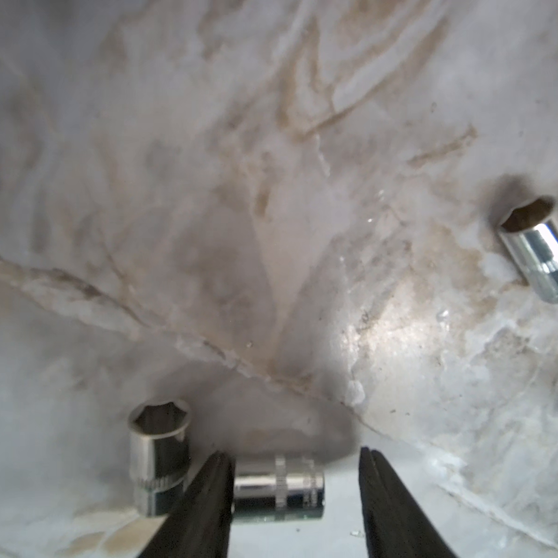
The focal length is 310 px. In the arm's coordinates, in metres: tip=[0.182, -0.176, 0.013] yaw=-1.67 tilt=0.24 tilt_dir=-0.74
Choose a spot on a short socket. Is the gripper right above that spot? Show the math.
Short socket: at (158, 419)
Spot straight below the gripper: (298, 468)
Offset right in the image ≈ -0.038 m
Offset up in the image ≈ 0.023 m
Image right, in the arm's axes = (cos(yaw), sin(yaw)) = (cos(-1.67), sin(-1.67)) = (-0.099, -0.995)
Image up, in the arm's axes = (-sin(yaw), cos(yaw)) = (0.995, -0.099)
Move = offset right × image right + offset up × image up = -0.038 × (-0.099, -0.995) + 0.023 × (0.995, -0.099) = (0.027, 0.036) m
Goal = tip + move = (0.182, -0.176) + (0.027, 0.036) = (0.209, -0.140) m
Length of the move = √(0.027² + 0.036²) = 0.045 m
Lined up (within 0.02 m)? 0.045 ≥ 0.02, so no
